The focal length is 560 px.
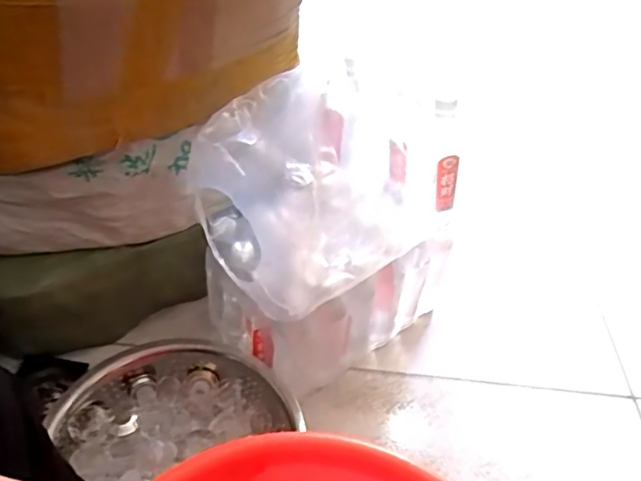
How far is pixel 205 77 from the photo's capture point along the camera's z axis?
696 millimetres

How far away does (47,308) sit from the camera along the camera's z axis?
0.77 meters

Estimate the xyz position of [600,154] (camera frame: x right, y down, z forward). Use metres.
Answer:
(0.704, -0.216, 1.414)

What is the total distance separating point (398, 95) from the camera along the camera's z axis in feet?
2.57

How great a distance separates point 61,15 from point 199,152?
21.0 cm

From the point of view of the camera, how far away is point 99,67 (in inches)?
23.61

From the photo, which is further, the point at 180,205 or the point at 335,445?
the point at 180,205

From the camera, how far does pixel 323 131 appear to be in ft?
2.72

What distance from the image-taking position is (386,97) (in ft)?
2.60

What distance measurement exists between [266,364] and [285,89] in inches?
15.13

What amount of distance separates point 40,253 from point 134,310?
0.538ft

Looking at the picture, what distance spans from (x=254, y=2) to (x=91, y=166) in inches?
11.45

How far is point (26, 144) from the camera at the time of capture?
63.7 centimetres

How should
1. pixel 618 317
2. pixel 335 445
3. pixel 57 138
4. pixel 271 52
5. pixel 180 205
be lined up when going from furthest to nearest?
pixel 618 317 > pixel 180 205 > pixel 271 52 > pixel 57 138 > pixel 335 445

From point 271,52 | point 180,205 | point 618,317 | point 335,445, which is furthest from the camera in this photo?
point 618,317

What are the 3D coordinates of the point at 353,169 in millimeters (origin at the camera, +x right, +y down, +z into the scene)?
(49, -105, 833)

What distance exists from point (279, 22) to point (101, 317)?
0.49 m

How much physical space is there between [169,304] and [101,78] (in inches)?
17.67

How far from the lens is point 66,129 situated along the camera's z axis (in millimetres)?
641

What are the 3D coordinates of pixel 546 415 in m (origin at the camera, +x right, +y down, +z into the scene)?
(0.343, 0.265, 0.855)

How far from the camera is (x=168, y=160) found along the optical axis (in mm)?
762

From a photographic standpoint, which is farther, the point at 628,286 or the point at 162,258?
the point at 628,286

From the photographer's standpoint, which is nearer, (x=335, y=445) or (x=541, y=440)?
(x=335, y=445)
